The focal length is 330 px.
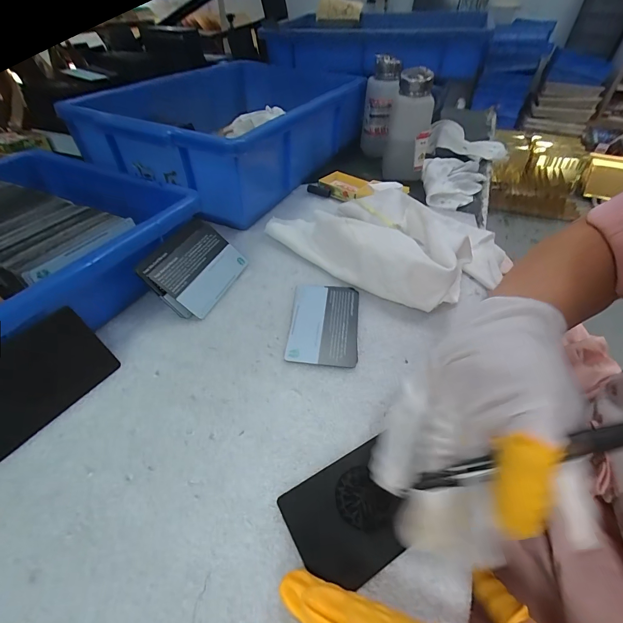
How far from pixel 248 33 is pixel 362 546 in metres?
0.87

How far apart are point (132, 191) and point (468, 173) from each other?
1.413 ft

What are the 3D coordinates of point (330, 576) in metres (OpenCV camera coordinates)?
(0.009, 0.129, 0.160)

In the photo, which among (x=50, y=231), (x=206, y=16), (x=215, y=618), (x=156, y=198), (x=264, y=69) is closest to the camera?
(x=215, y=618)

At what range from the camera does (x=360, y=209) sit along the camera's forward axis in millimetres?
354

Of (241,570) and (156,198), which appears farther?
(156,198)

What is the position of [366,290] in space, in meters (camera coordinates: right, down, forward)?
(0.049, -0.019, 0.297)

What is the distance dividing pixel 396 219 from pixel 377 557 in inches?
10.82

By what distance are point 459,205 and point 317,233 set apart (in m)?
0.20

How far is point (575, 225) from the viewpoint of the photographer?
0.973ft

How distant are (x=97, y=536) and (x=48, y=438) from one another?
7.4 centimetres

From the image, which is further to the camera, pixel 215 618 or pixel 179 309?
pixel 179 309

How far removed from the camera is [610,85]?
1.95 meters

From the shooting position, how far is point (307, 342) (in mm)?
258

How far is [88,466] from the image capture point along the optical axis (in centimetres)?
19.1

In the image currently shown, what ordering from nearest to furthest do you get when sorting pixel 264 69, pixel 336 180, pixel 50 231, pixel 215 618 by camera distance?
pixel 215 618 → pixel 50 231 → pixel 336 180 → pixel 264 69

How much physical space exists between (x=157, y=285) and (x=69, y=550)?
0.557 ft

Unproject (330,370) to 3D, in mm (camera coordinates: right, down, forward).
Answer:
(14, 43, 242)

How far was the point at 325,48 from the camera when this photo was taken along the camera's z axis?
478 mm

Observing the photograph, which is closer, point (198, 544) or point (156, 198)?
point (198, 544)

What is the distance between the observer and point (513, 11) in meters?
1.89

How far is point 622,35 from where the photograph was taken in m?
1.82

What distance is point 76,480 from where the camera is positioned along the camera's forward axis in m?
0.18
